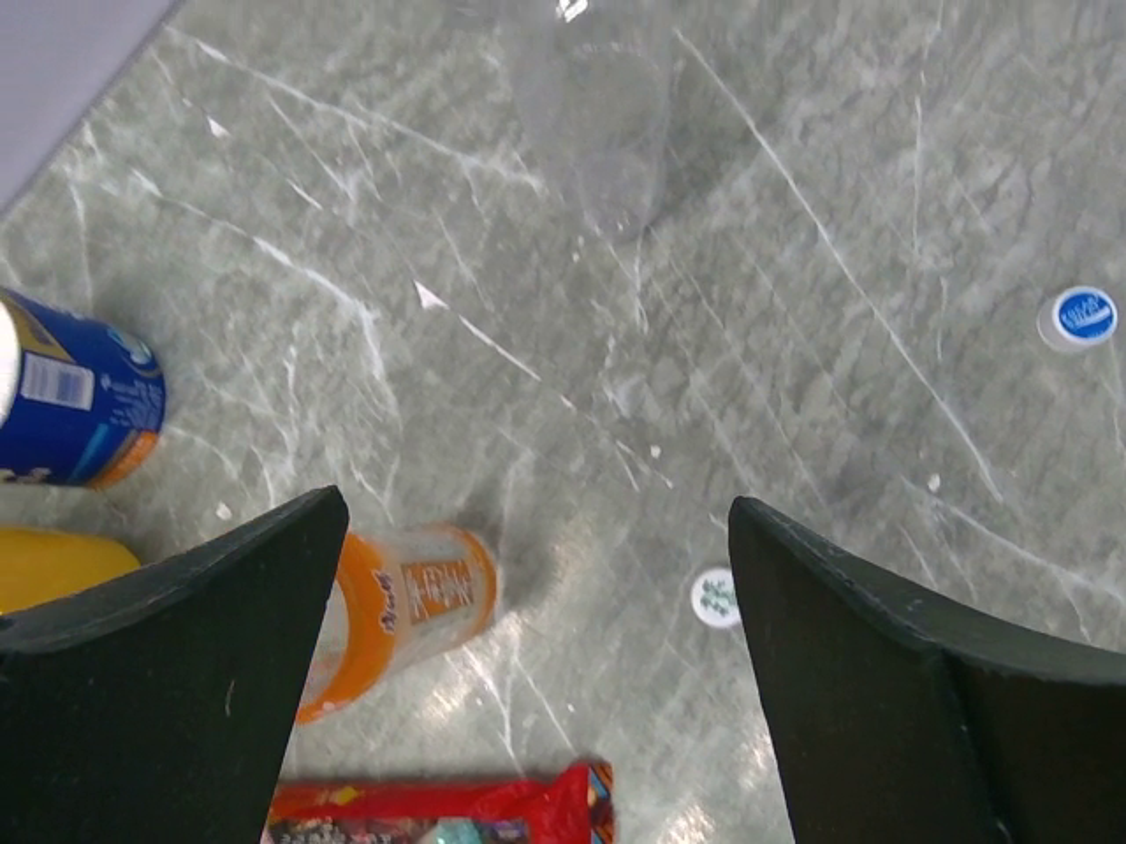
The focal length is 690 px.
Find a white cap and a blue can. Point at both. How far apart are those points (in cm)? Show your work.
White cap: at (1077, 320), depth ≈ 33.6 cm
Blue can: at (80, 382), depth ≈ 36.4 cm
Difference across the image ≈ 51.3 cm
Depth difference = 36.4 - 33.6 = 2.8 cm
Distance = √(difference across the image² + depth difference²) = √(51.3² + 2.8²) = 51.4 cm
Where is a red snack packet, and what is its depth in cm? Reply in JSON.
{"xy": [569, 809], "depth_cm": 33.4}
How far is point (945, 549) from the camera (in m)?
0.344
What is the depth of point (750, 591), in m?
0.132
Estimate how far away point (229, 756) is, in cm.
10.0
